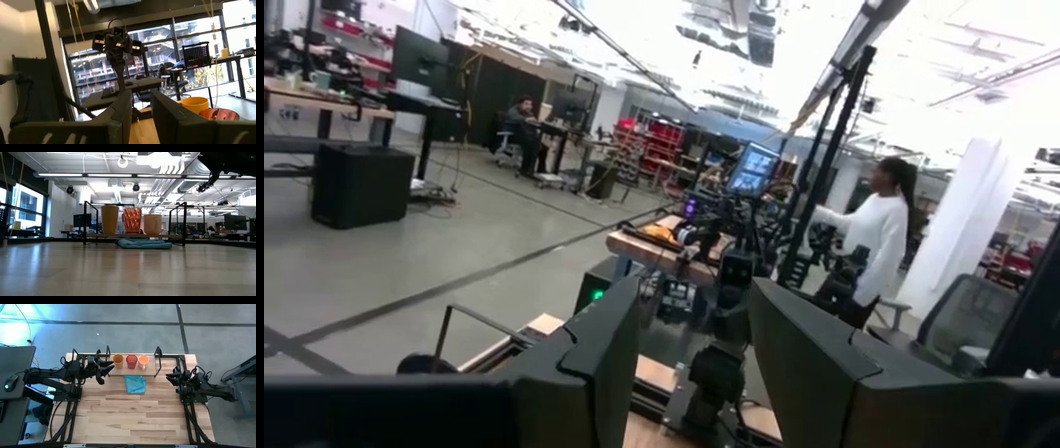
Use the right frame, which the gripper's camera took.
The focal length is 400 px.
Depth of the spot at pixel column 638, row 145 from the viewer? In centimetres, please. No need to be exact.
562 centimetres.

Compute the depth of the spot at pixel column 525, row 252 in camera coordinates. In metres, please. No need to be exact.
3.57 metres.

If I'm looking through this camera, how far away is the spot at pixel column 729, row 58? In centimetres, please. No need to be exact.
521 centimetres.

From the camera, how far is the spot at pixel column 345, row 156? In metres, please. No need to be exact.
2.82 metres.

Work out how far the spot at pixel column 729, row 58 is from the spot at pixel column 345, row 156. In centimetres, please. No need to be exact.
427 centimetres.

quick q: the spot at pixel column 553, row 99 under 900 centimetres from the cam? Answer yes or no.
Yes.

